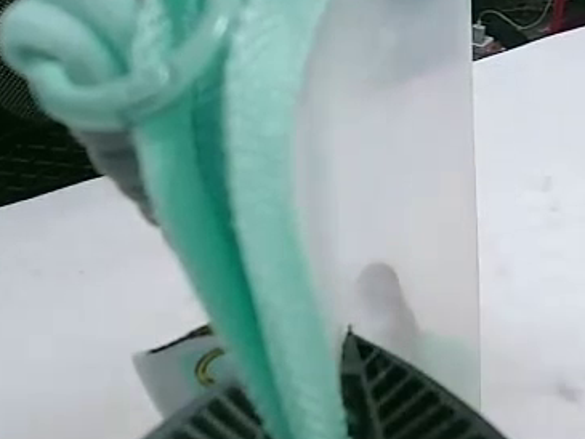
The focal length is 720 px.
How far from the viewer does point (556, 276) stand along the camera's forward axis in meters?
0.32

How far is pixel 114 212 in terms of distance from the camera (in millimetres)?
407

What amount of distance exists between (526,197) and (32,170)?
503 mm

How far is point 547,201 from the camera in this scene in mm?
364

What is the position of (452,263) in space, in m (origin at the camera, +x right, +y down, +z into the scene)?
(0.075, 0.021, 0.334)

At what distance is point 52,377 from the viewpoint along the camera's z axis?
32.2 cm

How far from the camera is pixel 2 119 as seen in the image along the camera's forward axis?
0.76 metres

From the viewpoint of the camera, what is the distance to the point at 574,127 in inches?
16.25

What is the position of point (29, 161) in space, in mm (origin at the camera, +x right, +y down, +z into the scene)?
(-247, -56, 714)

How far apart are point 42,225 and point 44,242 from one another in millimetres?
15

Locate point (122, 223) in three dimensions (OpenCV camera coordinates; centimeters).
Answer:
(-9.0, 0.2, 39.8)

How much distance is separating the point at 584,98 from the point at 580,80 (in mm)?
23

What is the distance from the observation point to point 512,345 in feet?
0.97

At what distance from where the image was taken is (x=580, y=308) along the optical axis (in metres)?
0.30

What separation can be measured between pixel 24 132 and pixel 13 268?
1.289 feet

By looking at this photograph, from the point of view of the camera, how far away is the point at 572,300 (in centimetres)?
30.9

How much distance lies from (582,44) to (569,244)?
0.705 feet

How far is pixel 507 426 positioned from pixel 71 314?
0.20 metres
